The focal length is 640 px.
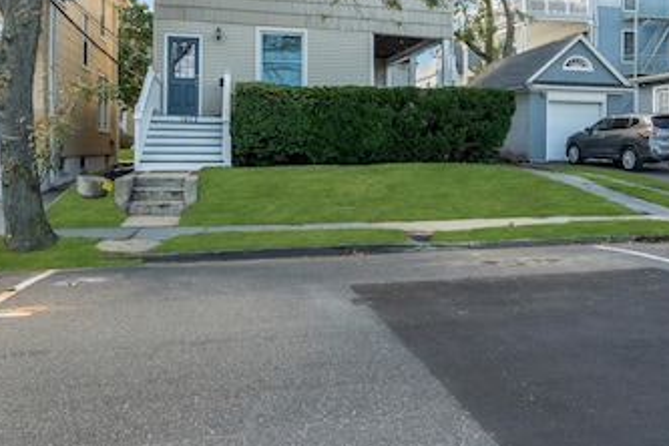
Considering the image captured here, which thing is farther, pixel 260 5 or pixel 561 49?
pixel 561 49

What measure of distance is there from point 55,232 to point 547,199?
29.8ft

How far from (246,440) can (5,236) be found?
6.85 metres

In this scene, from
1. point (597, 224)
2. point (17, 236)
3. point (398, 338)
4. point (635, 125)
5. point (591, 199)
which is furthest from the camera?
point (635, 125)

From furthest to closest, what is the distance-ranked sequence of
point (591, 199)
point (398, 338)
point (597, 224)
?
point (591, 199)
point (597, 224)
point (398, 338)

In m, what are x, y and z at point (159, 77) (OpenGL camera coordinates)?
(-4.56, 3.87, -16.75)

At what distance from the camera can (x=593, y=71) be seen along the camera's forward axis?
2158 centimetres

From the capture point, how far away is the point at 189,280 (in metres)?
7.30

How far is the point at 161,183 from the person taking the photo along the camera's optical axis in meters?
12.9

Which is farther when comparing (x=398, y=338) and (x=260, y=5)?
(x=260, y=5)

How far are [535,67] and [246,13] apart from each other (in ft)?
34.5

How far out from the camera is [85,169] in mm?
19749

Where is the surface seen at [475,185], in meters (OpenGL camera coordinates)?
(3.10, 0.84, -13.81)

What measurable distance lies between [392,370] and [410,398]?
1.51ft

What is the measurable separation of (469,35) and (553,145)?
1280 cm

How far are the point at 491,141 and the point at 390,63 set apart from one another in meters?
7.47

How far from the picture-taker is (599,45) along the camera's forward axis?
31.3 m

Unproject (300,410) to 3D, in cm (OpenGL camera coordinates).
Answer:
(-18, -103, -372)

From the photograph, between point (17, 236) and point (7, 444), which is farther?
point (17, 236)

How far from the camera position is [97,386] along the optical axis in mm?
4136

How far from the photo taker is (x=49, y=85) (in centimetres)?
1526

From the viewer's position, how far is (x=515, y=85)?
852 inches

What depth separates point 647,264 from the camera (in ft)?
26.0
